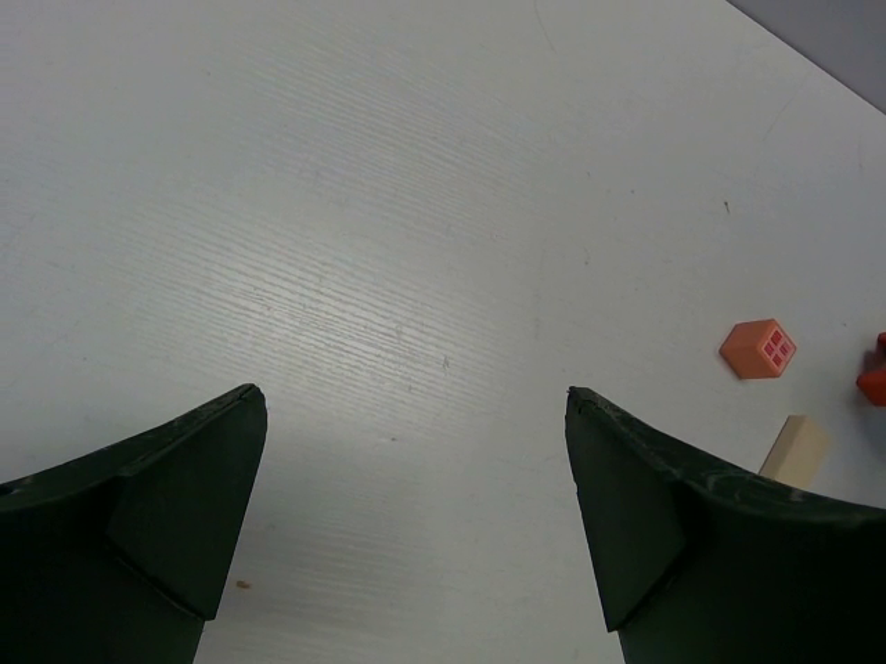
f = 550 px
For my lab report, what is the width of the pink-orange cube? ~4.1 cm.
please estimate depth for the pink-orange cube ~36.3 cm.
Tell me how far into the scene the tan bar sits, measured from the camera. ~38.8 cm.
